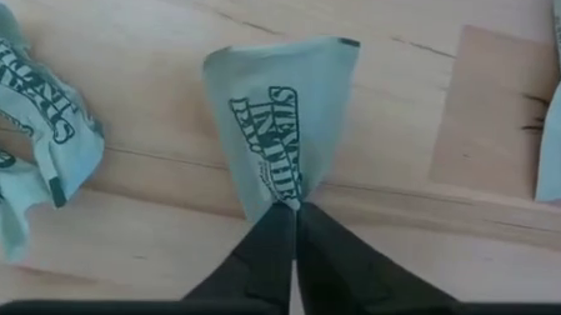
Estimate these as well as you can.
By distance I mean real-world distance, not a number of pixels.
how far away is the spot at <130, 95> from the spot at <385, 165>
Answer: 7.1 cm.
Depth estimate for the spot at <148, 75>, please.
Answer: 10.3 cm.
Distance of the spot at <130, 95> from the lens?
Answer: 10.3 cm.
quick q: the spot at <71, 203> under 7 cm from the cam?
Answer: No.
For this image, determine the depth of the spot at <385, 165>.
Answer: 11.5 cm.
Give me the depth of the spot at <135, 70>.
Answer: 10.2 cm.
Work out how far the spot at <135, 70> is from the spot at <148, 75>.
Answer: 0.3 cm.
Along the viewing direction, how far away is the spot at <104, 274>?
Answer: 10.8 cm.
